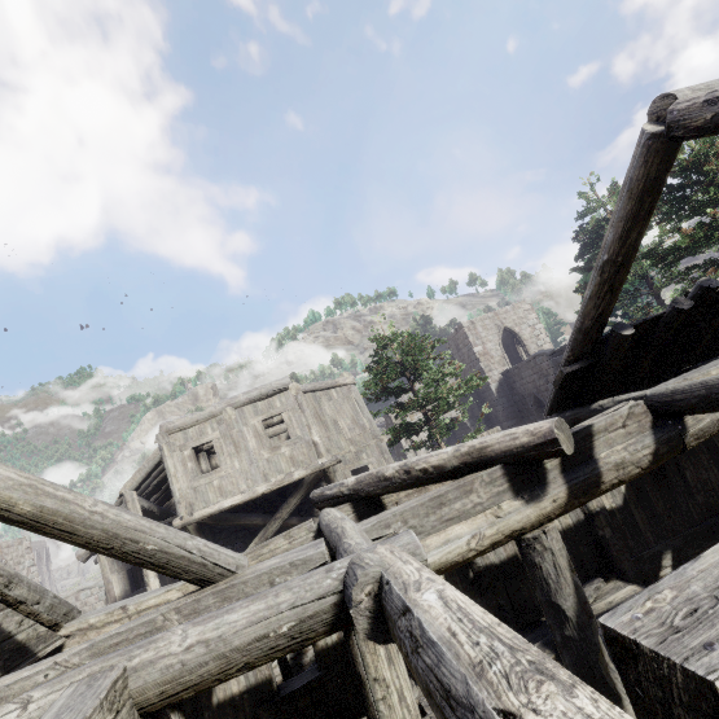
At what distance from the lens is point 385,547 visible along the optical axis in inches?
119

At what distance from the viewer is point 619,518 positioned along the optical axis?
25.7ft

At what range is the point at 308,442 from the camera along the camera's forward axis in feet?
43.9

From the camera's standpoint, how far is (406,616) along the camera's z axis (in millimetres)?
1894

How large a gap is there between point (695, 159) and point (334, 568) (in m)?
16.2

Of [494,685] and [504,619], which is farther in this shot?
[504,619]

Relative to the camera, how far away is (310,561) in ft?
14.2

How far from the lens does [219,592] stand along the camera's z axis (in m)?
4.18

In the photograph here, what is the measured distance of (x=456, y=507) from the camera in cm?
491

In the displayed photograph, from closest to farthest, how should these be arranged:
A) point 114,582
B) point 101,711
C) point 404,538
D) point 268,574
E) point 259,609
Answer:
point 101,711 < point 259,609 < point 404,538 < point 268,574 < point 114,582

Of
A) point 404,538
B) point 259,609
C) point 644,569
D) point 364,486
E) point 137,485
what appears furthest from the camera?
point 137,485

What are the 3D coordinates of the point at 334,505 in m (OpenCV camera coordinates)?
(-0.46, 2.71, 7.51)

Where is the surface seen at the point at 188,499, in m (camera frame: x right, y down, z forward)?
(-5.31, 4.36, 12.56)

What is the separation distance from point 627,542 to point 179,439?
475 inches

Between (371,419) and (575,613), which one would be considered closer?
(575,613)

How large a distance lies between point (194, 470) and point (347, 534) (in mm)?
10060

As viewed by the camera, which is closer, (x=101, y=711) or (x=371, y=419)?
(x=101, y=711)

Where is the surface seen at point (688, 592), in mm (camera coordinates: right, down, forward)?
(964, 689, 1215)

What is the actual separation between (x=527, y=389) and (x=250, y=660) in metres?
27.9

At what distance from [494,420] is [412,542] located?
30.2 metres

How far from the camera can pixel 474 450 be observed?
538 centimetres

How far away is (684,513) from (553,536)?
510 centimetres

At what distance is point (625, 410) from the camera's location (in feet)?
18.2
